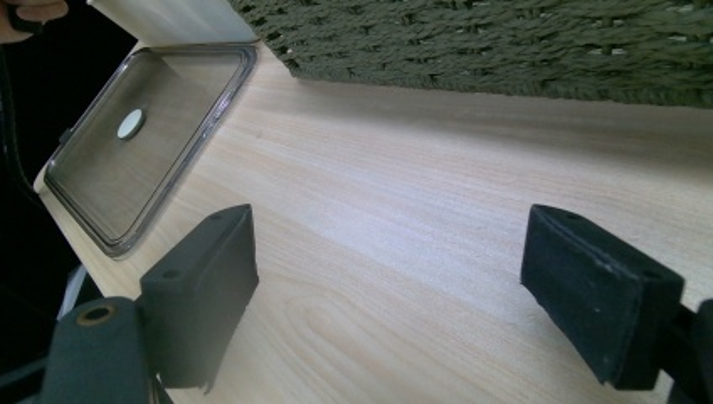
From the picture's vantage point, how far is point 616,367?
6.5 centimetres

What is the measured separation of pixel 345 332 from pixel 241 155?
0.151 metres

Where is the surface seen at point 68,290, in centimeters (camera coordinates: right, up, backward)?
(-98.9, -30.9, -124.5)

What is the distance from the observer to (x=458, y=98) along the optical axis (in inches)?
6.86

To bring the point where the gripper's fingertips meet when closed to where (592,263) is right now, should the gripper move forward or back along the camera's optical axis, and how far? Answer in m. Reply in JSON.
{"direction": "back", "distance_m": 0.043}

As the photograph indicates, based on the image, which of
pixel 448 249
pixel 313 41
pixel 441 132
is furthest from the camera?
pixel 313 41

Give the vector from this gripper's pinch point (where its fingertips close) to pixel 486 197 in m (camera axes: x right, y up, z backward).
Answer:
(0.043, 0.008, -0.033)

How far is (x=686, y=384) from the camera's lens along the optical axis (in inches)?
2.26

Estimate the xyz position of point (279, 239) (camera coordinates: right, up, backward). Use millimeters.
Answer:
(-40, -21, -195)

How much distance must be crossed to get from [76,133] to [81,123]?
1.9 cm

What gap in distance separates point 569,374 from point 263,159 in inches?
7.65

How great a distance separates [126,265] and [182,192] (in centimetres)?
6.5

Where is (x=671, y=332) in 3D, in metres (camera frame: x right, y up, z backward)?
(0.052, -0.022, -0.060)

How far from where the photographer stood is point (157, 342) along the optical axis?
0.220ft

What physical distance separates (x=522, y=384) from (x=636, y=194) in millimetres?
72

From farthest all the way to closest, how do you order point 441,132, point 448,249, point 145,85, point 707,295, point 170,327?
point 145,85
point 441,132
point 448,249
point 707,295
point 170,327

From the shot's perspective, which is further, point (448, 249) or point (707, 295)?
point (448, 249)

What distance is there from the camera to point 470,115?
0.547 feet

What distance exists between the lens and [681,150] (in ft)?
0.386

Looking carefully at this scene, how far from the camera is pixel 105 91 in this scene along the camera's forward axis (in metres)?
0.489

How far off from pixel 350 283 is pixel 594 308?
10.4 centimetres

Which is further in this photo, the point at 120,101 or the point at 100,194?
the point at 120,101

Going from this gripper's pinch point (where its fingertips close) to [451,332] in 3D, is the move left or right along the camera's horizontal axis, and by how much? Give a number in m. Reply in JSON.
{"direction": "right", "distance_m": 0.025}

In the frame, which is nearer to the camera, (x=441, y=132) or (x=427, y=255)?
(x=427, y=255)

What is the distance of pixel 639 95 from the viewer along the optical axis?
12.6 centimetres

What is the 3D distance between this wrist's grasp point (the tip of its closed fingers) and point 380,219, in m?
0.055

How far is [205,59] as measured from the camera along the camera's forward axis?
35.4 cm
